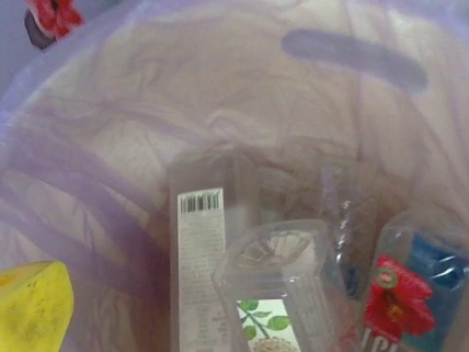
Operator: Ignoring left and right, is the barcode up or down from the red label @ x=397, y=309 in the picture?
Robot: up
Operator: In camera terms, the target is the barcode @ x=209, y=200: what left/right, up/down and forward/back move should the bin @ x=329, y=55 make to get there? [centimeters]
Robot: 7.5 left; 9.0 down; 3.9 forward
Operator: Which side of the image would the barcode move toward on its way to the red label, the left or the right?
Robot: right
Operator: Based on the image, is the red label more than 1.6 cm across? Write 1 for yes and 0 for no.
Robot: 1
